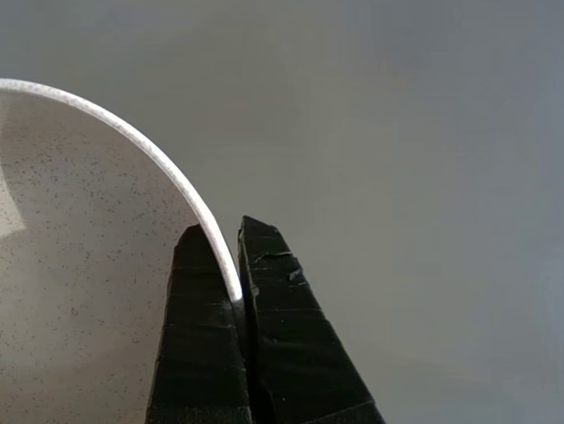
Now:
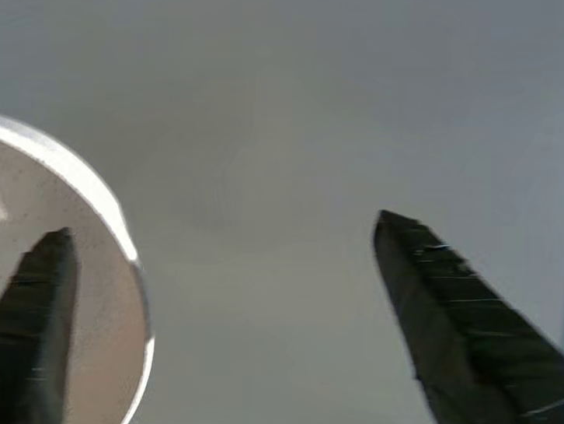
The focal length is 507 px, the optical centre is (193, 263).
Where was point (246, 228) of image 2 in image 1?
[229, 173]
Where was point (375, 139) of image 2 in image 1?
[354, 49]
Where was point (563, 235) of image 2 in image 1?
out of view
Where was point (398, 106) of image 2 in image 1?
[373, 6]
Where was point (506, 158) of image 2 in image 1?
[504, 46]
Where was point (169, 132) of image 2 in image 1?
[131, 80]
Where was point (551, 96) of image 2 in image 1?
out of view
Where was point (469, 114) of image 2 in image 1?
[455, 2]
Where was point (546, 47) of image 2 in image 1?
out of view
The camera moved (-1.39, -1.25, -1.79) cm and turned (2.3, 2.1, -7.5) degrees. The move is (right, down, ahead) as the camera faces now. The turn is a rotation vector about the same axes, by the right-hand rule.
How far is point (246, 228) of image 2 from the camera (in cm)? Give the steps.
Match in image 1: (229, 173)
Lens distortion: small
With the camera's turn undone = (229, 173) rotated by (-2.3, -2.1, 7.5) degrees = (220, 198)
Shift in y = 198 − 228 = -30 px
Pixels from centre = 198 − 263 = -65 px
Depth = (focal length × move down − pixels from centre × move ahead) / shift = (507 × (-1.25) − (-65) × (-1.79)) / (-30) = (-633.75 − 116.35) / (-30) = -750.1 / (-30) = 25.0 cm
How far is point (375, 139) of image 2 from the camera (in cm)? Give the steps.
Match in image 1: (354, 49)
Lens distortion: small
With the camera's turn undone = (354, 49) rotated by (-2.3, -2.1, 7.5) degrees = (356, 96)
Shift in y = 96 − 139 = -43 px
Pixels from centre = 96 − 263 = -167 px
Depth = (focal length × move down − pixels from centre × move ahead) / shift = (507 × (-1.25) − (-167) × (-1.79)) / (-43) = (-633.75 − 298.93) / (-43) = -932.68 / (-43) = 21.7 cm
